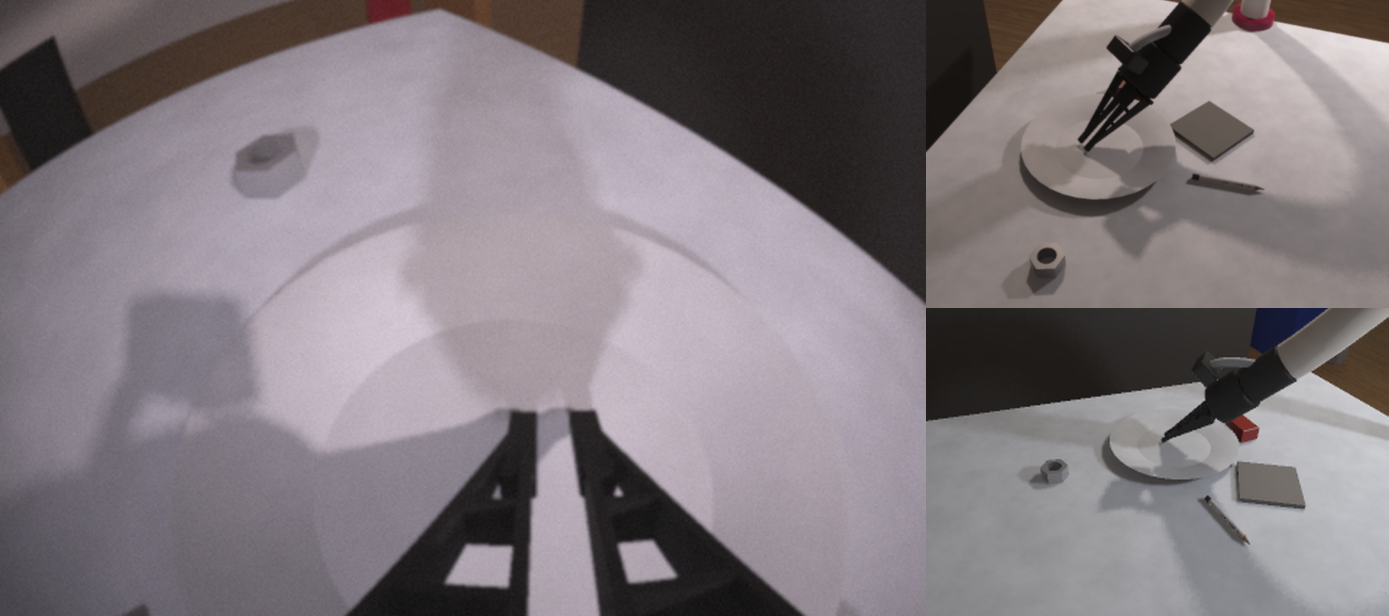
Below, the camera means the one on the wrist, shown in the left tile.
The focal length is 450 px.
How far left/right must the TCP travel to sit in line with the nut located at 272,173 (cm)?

left 15.1

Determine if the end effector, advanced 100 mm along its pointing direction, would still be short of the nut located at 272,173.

no

